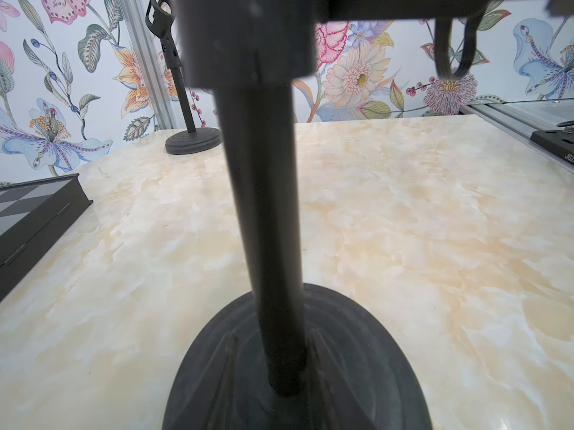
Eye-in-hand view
| nearest to cam (the spot at pixel [173, 292]|the spot at pixel [41, 55]) | spot at pixel [173, 292] |
| nearest to cam (the spot at pixel [66, 347]|the spot at pixel [115, 193]) | spot at pixel [66, 347] |
| nearest to cam (the spot at pixel [168, 189]|the spot at pixel [153, 90]) | spot at pixel [168, 189] |
| the spot at pixel [472, 253] depth from viewpoint (cm) | 19 |
